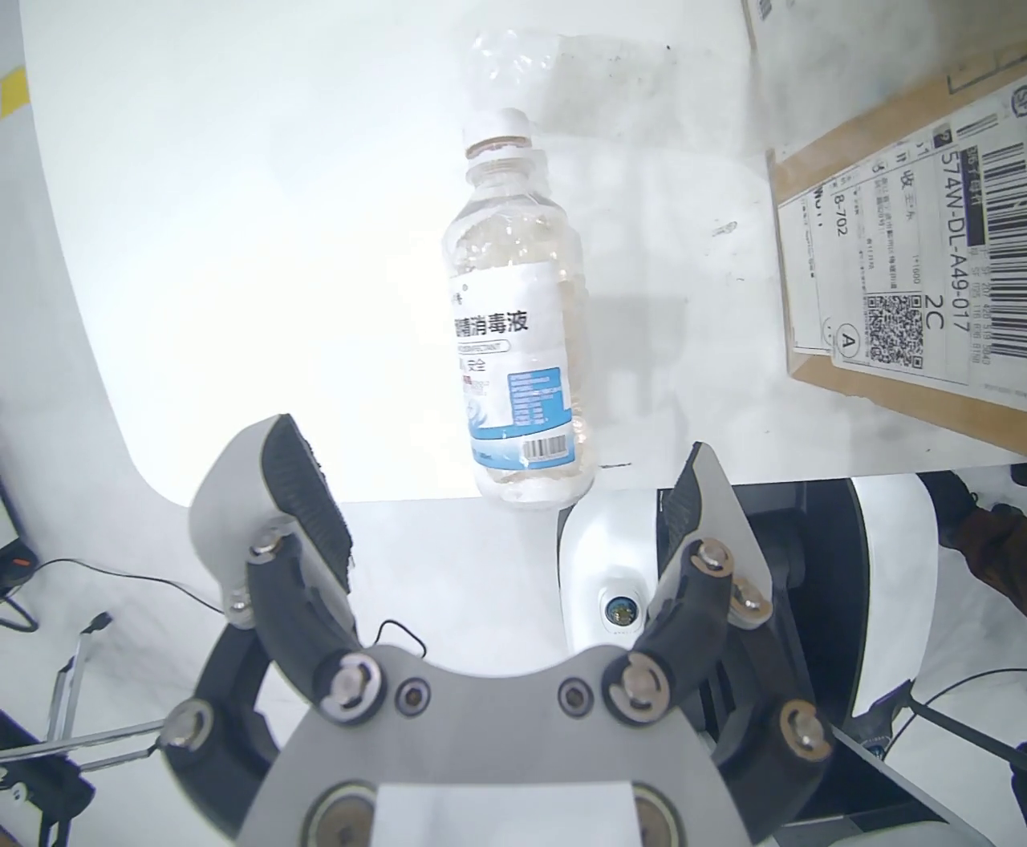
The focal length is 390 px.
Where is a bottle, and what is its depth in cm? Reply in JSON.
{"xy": [511, 248], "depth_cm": 15.7}
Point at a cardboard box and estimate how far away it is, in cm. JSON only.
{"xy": [868, 307], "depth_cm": 14.3}
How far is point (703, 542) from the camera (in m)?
0.089
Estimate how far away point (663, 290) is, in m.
0.209
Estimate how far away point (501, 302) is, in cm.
15.9
